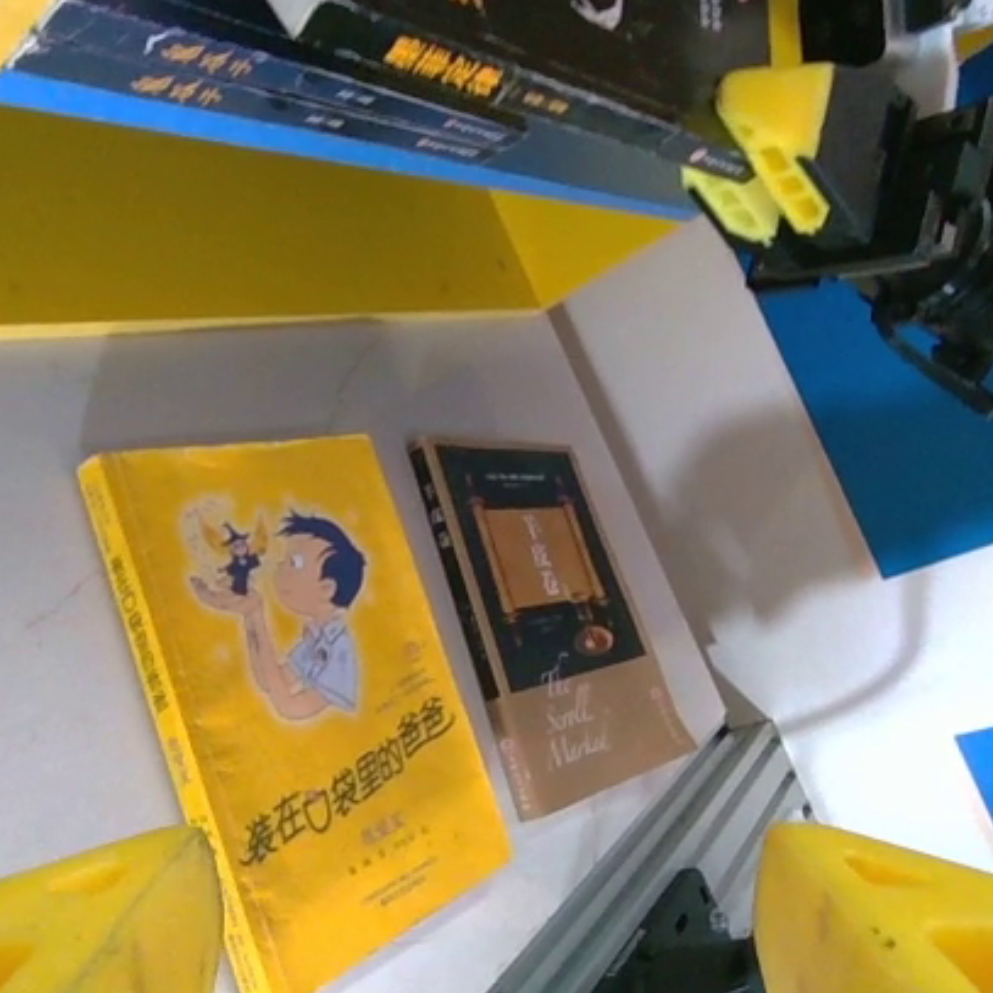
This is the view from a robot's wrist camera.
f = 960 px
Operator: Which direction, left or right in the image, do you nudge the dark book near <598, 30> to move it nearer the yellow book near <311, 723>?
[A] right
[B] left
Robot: B
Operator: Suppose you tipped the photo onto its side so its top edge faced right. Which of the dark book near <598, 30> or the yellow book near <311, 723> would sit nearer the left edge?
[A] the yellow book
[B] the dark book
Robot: A
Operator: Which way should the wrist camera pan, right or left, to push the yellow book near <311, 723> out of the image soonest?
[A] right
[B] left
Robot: A
